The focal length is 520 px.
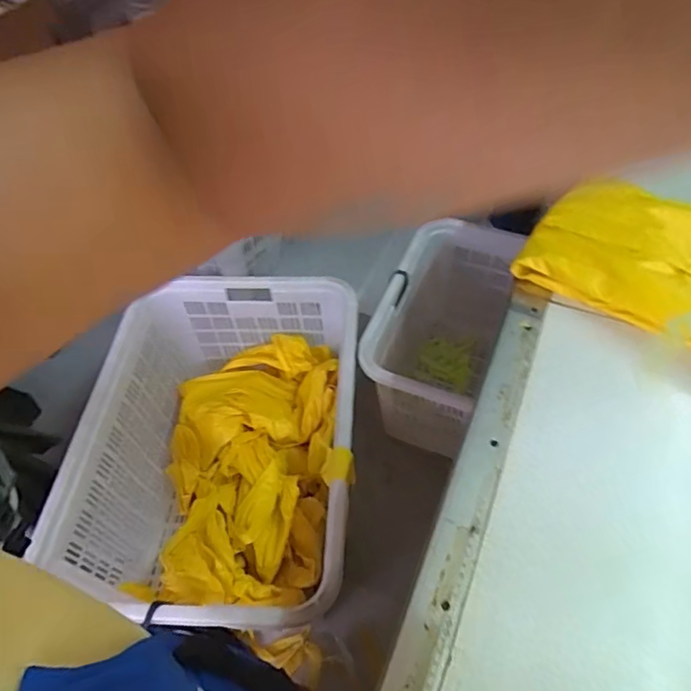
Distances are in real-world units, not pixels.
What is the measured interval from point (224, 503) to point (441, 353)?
0.854 m

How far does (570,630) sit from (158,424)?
1.187m

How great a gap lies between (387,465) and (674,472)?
97.4cm

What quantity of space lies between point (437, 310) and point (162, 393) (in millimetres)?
892

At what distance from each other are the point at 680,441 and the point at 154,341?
3.928ft

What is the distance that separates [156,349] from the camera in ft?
4.592

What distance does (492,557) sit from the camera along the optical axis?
52.7 cm

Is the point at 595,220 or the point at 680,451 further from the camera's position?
the point at 595,220

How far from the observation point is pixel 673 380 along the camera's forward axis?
64.2 cm

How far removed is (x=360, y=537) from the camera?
140.8cm

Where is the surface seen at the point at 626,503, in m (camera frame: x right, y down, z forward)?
(0.304, 0.170, 0.560)

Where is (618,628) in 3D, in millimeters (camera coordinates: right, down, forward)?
(255, 263, 486)

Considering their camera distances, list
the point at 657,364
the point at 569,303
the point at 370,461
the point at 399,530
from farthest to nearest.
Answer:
the point at 370,461, the point at 399,530, the point at 569,303, the point at 657,364

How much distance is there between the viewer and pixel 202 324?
1.506 metres

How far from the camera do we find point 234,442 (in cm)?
132.0

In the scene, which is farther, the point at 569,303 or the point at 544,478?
the point at 569,303

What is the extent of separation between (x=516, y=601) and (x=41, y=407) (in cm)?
141.2

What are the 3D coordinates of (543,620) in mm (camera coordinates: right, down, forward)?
(186, 258, 491)

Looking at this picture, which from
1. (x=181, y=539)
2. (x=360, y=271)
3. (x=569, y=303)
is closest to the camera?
(x=569, y=303)

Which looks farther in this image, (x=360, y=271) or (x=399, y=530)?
(x=360, y=271)

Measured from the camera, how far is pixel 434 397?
1179 millimetres

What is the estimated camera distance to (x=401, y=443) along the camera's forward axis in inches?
58.37

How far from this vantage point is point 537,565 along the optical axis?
0.520 meters
